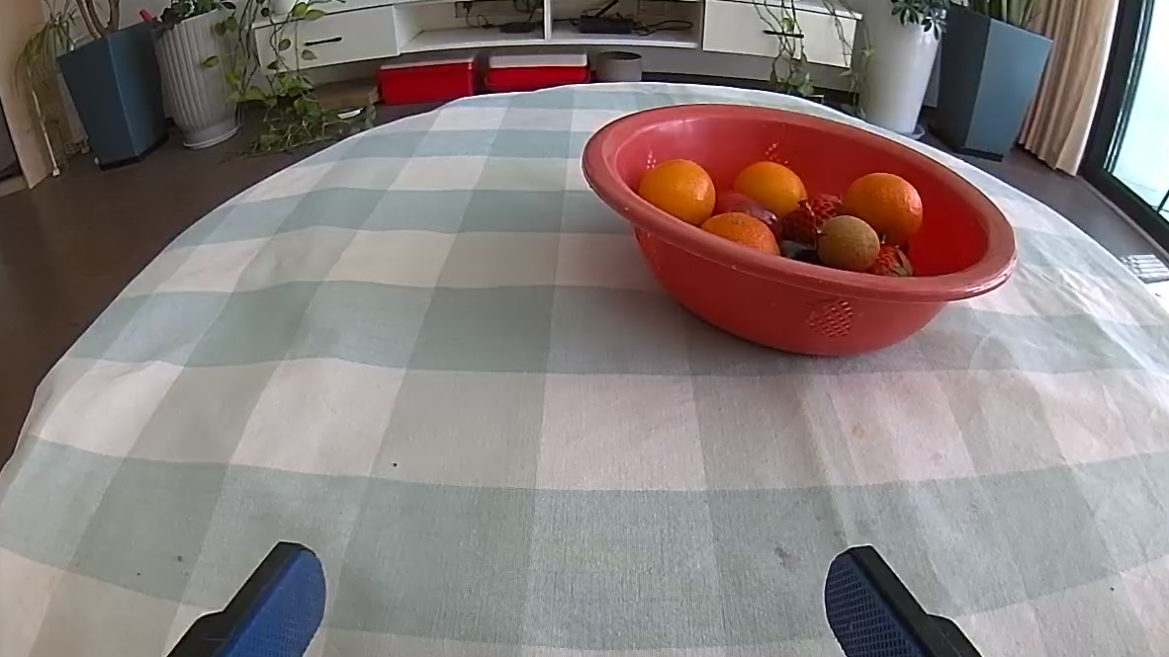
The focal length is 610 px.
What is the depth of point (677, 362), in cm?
23.5
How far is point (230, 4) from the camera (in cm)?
164.8
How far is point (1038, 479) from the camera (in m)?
0.184
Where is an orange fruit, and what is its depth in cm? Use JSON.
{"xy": [677, 188], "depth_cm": 26.1}
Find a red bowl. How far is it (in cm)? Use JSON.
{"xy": [803, 308], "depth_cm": 19.9}
